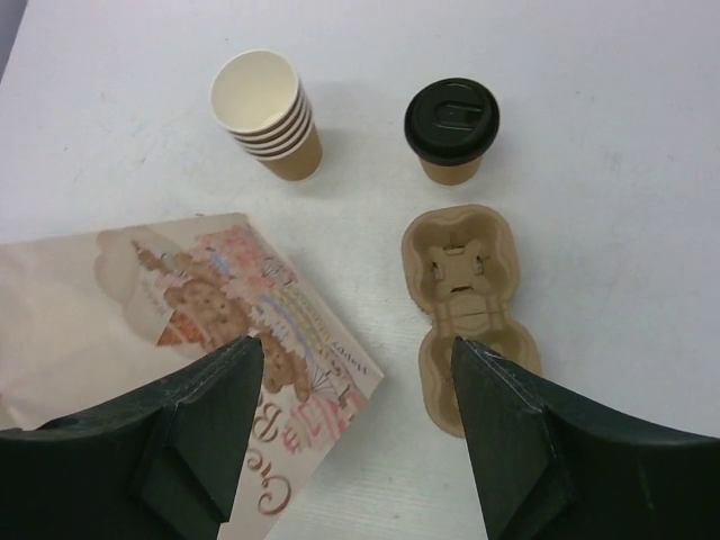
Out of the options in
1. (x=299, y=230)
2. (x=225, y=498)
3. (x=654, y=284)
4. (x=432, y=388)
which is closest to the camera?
(x=225, y=498)

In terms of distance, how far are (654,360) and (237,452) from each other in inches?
17.00

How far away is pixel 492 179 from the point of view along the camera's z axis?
0.487 meters

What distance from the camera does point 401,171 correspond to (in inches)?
20.12

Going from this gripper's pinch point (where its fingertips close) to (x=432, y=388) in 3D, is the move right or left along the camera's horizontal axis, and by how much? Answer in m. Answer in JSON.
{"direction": "right", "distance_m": 0.069}

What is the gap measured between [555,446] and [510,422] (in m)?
0.020

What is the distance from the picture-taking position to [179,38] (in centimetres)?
62.6

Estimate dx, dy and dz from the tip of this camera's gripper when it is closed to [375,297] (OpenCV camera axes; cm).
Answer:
(2.2, 1.3, 33.4)

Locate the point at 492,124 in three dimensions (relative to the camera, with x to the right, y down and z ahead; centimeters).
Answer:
(12.1, -13.0, 39.8)

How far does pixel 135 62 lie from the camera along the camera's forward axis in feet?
2.074

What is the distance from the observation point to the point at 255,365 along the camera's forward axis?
14.0 cm

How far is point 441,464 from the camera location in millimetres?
432

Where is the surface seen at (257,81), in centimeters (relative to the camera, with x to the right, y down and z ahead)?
(-9.4, -17.4, 41.1)

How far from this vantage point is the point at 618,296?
43.4cm

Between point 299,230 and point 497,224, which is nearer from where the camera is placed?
point 497,224

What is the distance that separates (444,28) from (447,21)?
1.0cm

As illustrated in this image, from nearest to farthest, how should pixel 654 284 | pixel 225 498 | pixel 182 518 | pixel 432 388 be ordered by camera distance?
pixel 182 518, pixel 225 498, pixel 432 388, pixel 654 284

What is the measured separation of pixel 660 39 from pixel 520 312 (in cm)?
34.6

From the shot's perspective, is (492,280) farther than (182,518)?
Yes

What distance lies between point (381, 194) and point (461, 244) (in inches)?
4.51

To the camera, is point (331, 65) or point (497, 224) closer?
point (497, 224)

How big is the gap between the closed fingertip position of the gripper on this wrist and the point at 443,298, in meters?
0.291

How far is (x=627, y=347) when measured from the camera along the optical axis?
0.422 meters

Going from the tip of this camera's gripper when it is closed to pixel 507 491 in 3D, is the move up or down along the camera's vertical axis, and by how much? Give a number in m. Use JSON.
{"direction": "down", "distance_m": 0.028}

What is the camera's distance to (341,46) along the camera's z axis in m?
0.567

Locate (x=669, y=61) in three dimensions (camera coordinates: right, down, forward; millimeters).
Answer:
(342, -227, 479)

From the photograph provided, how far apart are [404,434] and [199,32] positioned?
1.958 ft
